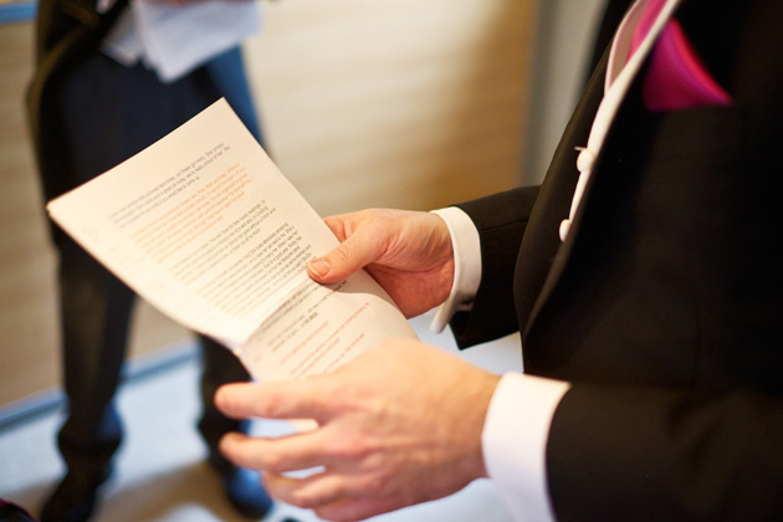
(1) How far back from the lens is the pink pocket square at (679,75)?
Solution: Looks like 65.7 cm.
